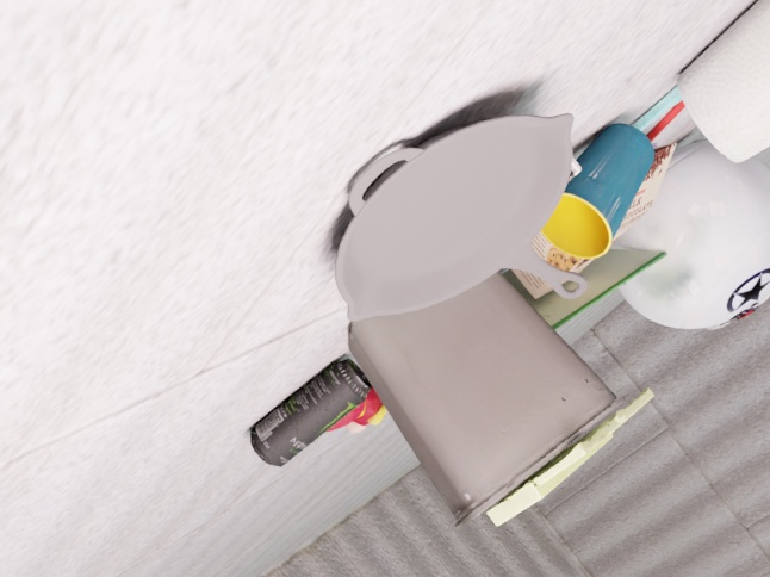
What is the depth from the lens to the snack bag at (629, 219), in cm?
120.9
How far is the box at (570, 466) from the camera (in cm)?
109.2
